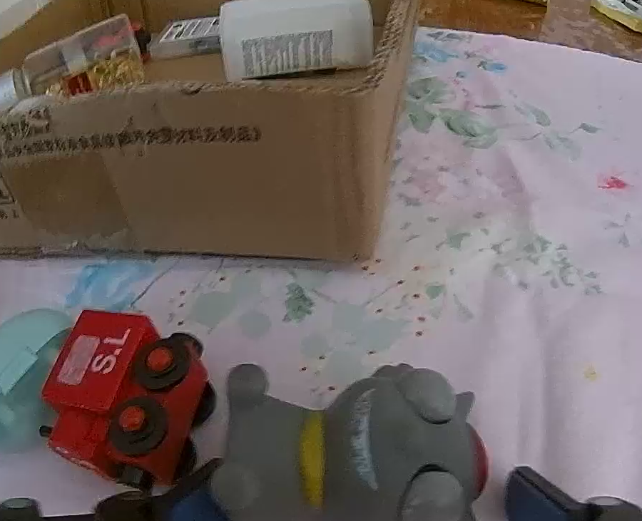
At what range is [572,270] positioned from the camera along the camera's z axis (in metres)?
0.204

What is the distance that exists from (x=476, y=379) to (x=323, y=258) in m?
0.072

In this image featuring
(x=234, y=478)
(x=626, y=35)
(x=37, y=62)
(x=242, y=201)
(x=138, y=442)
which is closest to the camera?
(x=234, y=478)

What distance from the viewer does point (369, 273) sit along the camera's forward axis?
8.15 inches

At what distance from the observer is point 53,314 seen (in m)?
0.179

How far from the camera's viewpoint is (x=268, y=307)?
0.199 meters

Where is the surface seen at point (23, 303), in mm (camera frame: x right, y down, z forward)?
(-133, 14, 210)

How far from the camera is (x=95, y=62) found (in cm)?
26.3

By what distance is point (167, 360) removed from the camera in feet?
0.492

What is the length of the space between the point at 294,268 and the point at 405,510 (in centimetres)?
12.3

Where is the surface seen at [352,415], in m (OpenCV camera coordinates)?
(0.007, 0.034, 0.114)

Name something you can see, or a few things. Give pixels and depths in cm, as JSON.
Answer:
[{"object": "pink floral tablecloth", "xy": [605, 288], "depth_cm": 19.7}, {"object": "red toy train", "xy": [120, 395], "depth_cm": 14.6}]

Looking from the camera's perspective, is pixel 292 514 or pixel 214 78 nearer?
pixel 292 514

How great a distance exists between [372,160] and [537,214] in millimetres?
102

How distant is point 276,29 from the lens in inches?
10.71

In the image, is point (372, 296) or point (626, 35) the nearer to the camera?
point (372, 296)

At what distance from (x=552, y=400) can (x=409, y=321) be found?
59mm

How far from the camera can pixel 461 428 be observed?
0.381 feet
